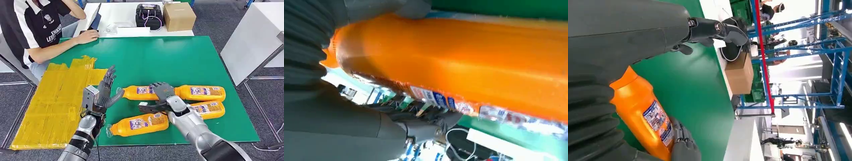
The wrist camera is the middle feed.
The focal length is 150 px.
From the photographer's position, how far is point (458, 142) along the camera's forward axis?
2.111 feet

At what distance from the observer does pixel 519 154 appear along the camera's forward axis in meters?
0.538

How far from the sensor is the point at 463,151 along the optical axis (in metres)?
0.635
